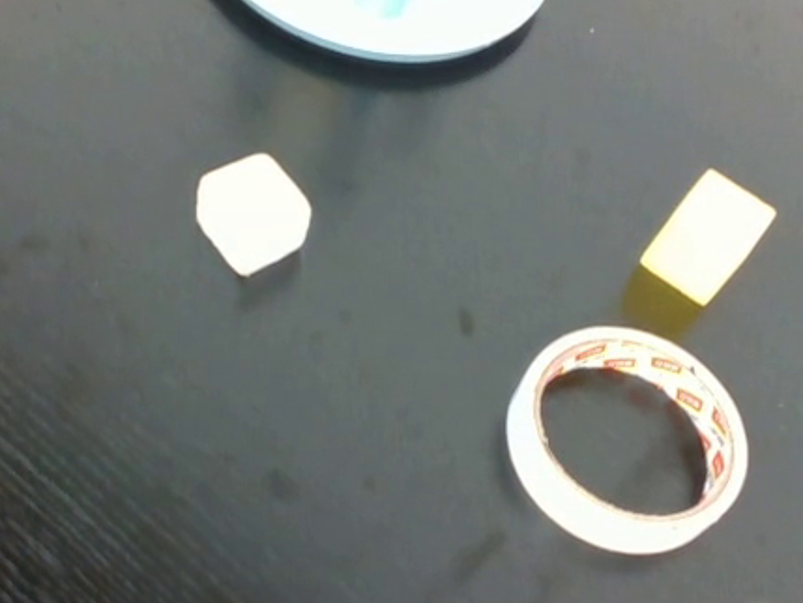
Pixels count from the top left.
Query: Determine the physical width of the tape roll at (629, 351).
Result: I'd say 9 centimeters.
